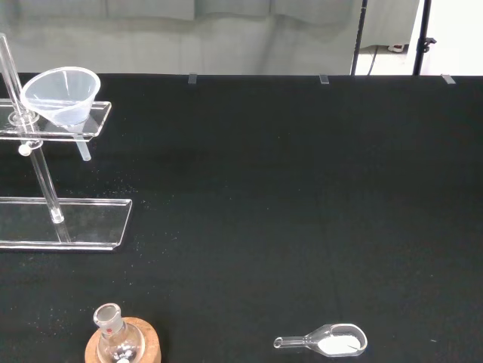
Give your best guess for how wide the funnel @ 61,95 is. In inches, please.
3.3 inches, roughly.
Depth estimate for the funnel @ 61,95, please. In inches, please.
Its depth is about 22.4 inches.
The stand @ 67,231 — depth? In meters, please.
Close to 0.669 meters.
